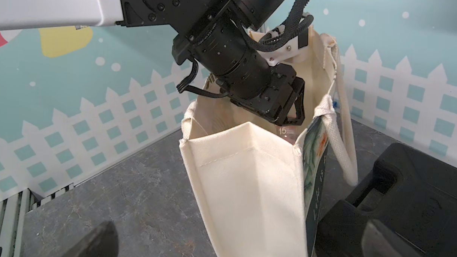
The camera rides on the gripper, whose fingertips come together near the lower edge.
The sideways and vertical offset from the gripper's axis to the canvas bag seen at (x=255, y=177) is 13 mm right and 99 mm down.
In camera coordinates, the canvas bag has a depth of 264 mm.
